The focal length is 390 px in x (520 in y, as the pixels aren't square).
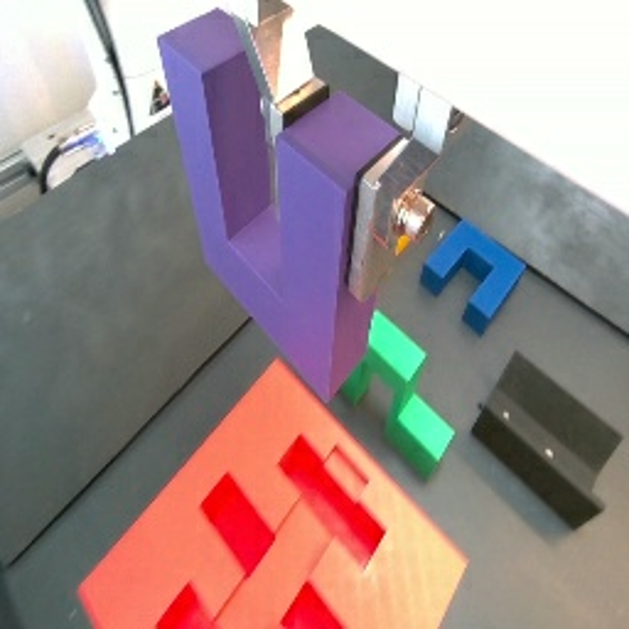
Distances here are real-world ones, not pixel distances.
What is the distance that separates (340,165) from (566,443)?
0.428 m

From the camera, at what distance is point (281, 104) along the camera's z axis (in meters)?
0.132

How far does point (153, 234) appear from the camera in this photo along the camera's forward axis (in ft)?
1.418

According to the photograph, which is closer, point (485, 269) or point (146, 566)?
point (146, 566)

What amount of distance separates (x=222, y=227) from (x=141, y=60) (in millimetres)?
424

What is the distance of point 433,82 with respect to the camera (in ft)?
0.250

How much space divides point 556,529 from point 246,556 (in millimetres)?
311

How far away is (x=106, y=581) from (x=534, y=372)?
1.490 feet

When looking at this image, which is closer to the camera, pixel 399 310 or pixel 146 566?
pixel 146 566

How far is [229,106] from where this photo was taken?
0.164 metres

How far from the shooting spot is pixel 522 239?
1.810 ft

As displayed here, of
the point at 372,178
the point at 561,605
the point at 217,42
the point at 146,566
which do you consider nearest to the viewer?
the point at 372,178

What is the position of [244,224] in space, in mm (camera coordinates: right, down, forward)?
(-34, -37, 207)

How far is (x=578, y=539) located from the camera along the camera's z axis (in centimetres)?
38.2

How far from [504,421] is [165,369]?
0.369 m

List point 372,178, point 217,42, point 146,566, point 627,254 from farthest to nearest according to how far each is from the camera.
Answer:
point 627,254 > point 146,566 > point 217,42 > point 372,178

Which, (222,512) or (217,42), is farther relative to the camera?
(222,512)

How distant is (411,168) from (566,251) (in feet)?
1.728

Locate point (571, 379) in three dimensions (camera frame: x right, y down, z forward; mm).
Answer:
(325, 58, 469)

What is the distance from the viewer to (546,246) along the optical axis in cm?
53.7

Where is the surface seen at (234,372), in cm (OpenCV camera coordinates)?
(-8.9, 5.0, 47.2)

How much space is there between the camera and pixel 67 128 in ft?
2.272

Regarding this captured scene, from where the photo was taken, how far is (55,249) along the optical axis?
37.9cm
